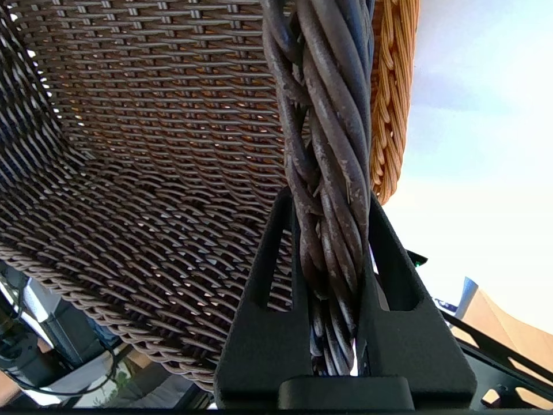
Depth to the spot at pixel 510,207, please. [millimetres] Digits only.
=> 290
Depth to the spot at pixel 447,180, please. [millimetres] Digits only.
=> 306
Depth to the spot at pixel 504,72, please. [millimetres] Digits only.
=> 248
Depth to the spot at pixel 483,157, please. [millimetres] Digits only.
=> 282
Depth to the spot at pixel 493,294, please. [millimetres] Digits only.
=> 334
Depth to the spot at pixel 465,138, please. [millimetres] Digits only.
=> 283
